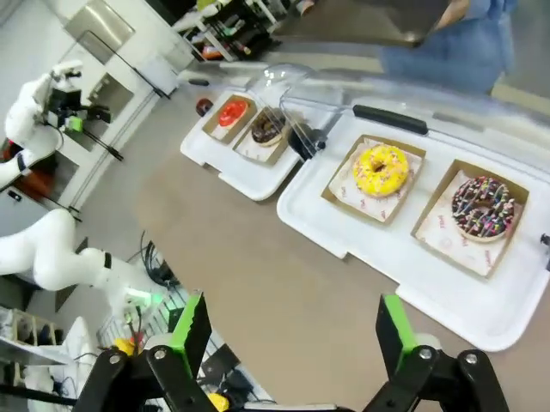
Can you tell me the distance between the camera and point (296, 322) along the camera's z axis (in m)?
0.473

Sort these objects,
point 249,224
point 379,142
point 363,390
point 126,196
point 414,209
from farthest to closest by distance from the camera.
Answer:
point 126,196 → point 249,224 → point 379,142 → point 414,209 → point 363,390

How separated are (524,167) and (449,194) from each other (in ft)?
0.640

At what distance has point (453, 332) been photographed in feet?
1.113

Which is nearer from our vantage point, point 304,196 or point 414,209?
point 414,209

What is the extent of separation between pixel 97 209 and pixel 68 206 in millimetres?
720

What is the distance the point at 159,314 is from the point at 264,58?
288.6 centimetres

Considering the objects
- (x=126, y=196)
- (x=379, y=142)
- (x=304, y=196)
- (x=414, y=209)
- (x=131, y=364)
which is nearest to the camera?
(x=131, y=364)

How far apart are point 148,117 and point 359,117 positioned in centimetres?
418.9

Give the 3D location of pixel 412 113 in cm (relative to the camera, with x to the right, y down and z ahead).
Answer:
(14.4, -10.5, 29.7)

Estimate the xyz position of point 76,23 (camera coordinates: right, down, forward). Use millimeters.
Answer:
(-2530, -2406, 2845)

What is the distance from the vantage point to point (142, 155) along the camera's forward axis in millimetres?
3338

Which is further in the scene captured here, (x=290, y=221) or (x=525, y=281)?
(x=290, y=221)

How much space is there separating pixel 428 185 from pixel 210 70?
51.9 cm

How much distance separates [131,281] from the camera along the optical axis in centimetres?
85.3

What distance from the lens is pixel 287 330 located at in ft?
1.557

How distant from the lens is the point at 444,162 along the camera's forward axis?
446 millimetres

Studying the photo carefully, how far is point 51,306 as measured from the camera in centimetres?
307.0

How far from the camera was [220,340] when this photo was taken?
71.1cm

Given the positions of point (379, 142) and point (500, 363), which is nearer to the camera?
point (500, 363)

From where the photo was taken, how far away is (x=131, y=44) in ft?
11.194

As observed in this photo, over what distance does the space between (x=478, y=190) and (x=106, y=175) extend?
13.930 feet

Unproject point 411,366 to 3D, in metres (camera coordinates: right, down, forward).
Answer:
(0.042, 0.048, 0.082)
